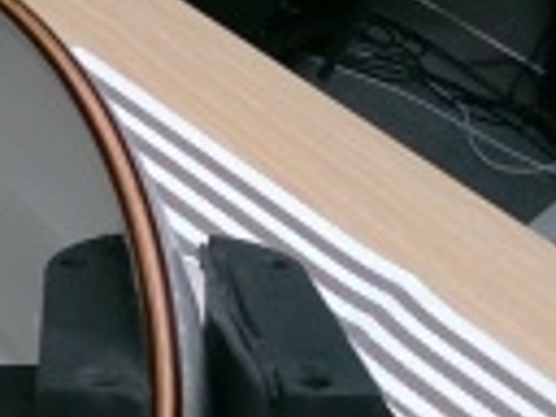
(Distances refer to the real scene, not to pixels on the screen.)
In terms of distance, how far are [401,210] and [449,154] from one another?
5.511ft

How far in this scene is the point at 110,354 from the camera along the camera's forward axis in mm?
77

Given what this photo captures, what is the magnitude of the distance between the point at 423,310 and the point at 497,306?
0.053 m

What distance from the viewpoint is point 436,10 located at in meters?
2.544

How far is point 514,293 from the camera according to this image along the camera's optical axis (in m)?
0.523

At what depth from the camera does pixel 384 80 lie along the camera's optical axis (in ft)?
7.703

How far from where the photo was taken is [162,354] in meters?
0.076

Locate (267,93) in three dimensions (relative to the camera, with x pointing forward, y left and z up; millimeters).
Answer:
(582, 9, 69)

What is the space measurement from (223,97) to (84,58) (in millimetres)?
84

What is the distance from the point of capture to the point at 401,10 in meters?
2.568

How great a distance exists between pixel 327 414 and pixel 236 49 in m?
0.551

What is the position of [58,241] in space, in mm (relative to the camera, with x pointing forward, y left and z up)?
(122, 29, -4)

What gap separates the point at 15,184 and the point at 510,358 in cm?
38.6

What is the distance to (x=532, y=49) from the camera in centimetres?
249.1

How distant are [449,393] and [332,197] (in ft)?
0.438

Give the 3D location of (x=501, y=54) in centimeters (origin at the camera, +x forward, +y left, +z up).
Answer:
(251.9, -53.4, 37.9)

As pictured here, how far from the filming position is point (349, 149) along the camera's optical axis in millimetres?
570

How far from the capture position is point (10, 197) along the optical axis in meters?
0.121
